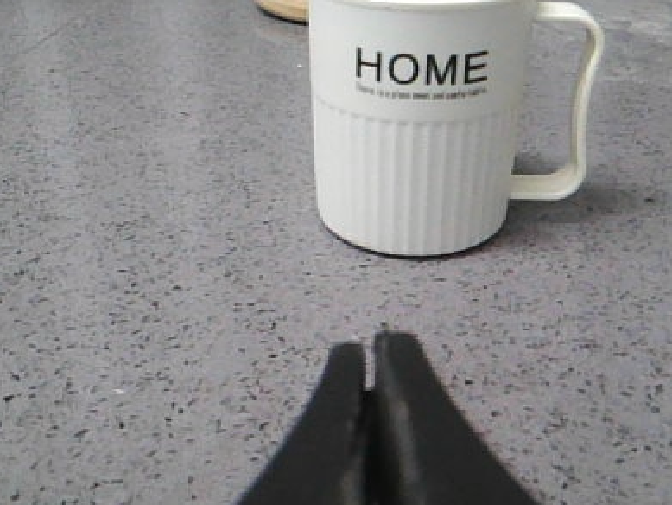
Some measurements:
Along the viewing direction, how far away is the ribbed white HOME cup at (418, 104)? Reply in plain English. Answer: The estimated depth of the ribbed white HOME cup at (418, 104) from the camera is 0.280 m.
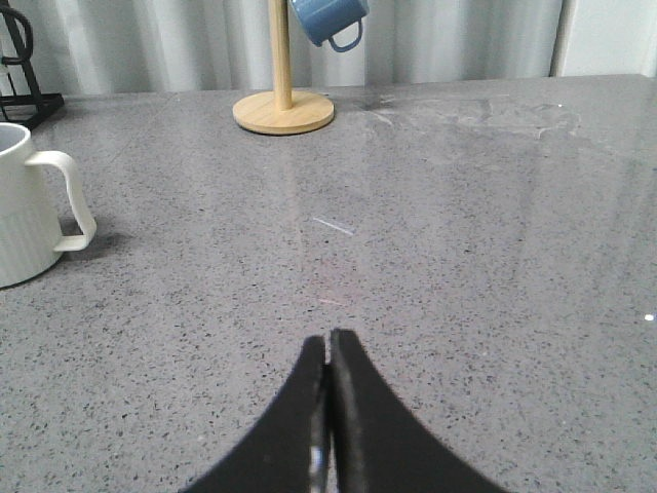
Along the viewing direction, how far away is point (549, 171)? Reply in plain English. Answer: The estimated depth of point (549, 171) from the camera is 0.490 m.
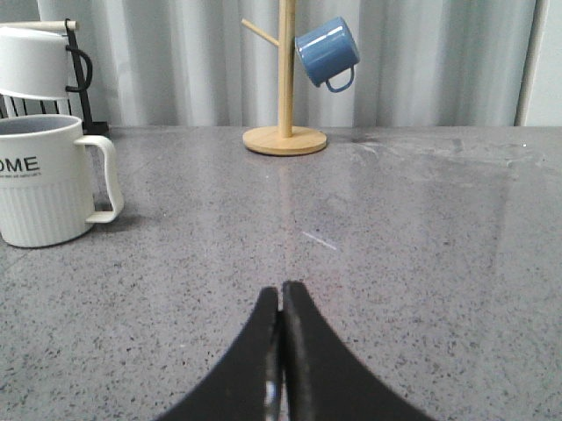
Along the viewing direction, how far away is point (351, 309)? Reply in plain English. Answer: The estimated depth of point (351, 309) from the camera is 0.279 m.
